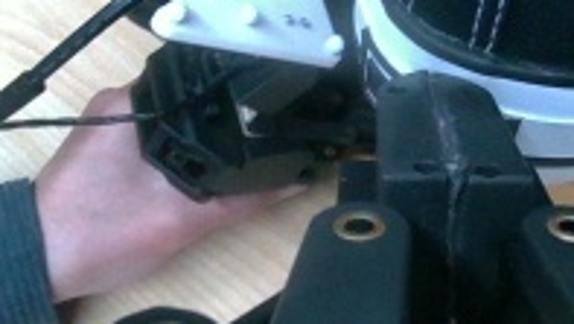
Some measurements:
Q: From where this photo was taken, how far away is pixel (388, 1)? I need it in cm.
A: 13.0 cm
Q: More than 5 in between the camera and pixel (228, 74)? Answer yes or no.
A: yes
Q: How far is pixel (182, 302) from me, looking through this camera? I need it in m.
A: 0.325 m
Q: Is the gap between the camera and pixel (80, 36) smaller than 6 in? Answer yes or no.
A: no
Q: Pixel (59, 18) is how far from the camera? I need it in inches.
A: 16.6 in
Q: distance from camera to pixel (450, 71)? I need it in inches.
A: 4.4 in
